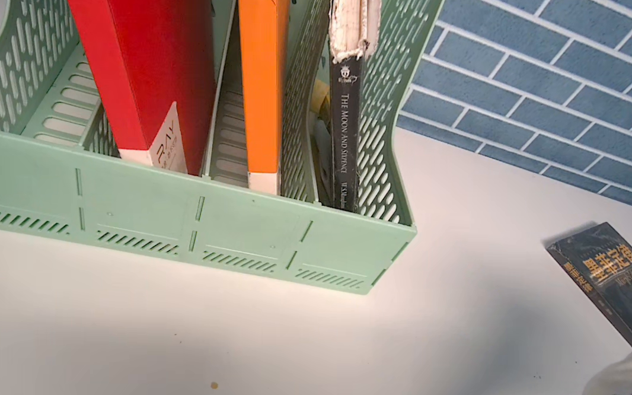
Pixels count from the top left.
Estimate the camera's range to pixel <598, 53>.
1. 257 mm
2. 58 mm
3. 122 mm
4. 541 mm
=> 4
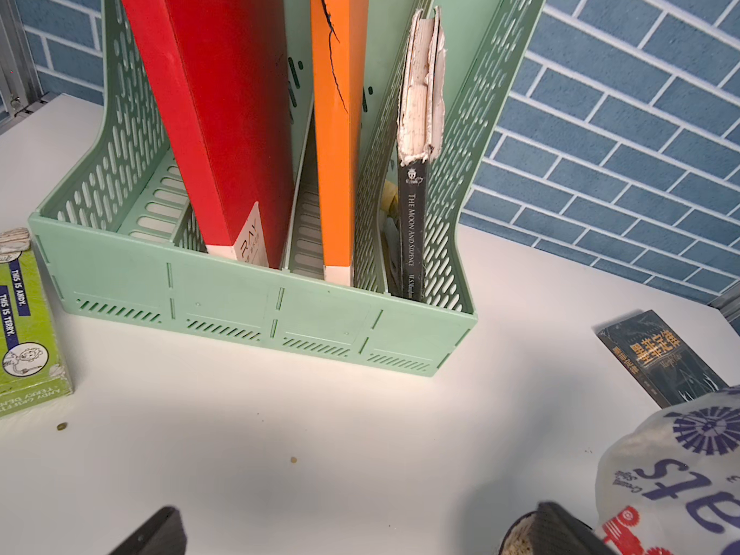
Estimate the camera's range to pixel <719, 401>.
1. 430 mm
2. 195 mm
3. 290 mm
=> 2
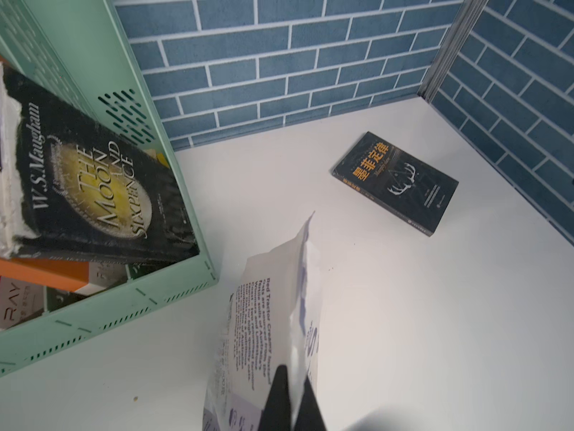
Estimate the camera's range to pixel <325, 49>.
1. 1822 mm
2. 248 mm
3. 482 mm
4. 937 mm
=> 3
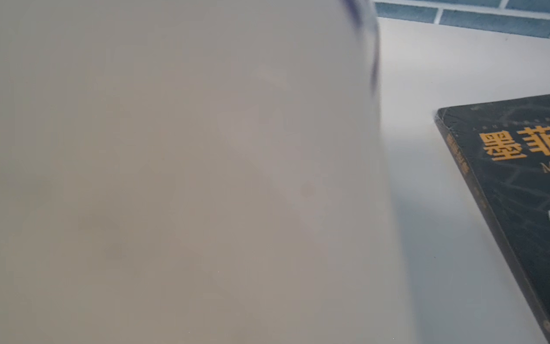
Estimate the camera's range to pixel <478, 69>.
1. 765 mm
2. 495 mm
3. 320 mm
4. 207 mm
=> 3
